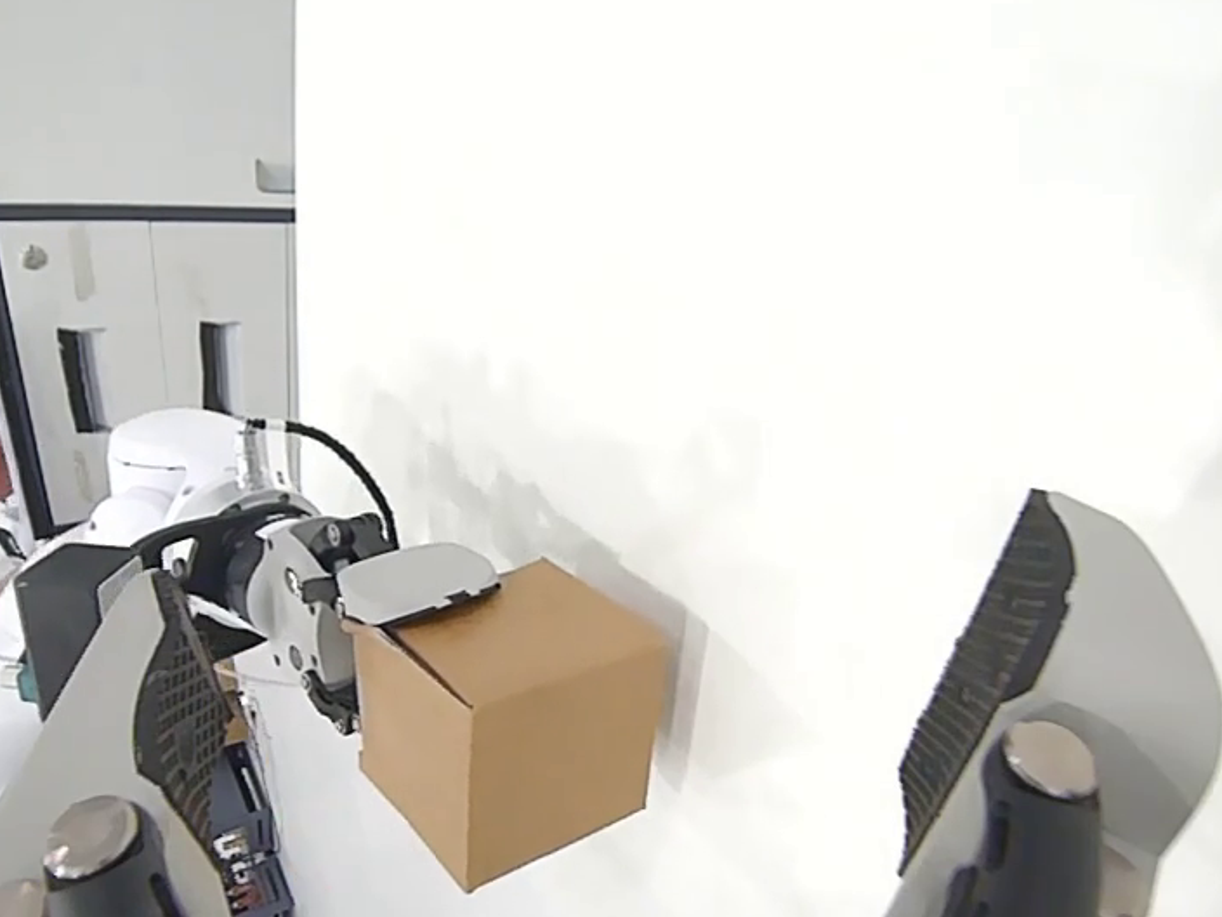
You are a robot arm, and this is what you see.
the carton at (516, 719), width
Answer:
That'd be about 9.5 centimetres.
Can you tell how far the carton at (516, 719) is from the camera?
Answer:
Maybe 27.1 centimetres.
